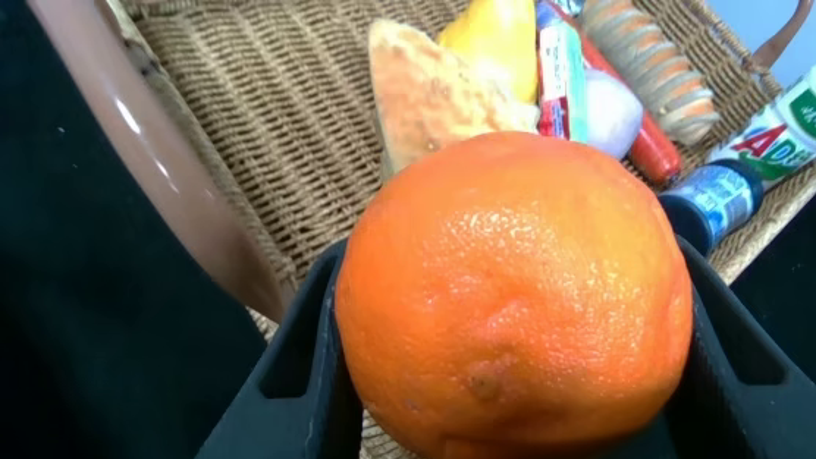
1. Looking at the orange located at (514, 301), how wide is it? Round it.
6 cm
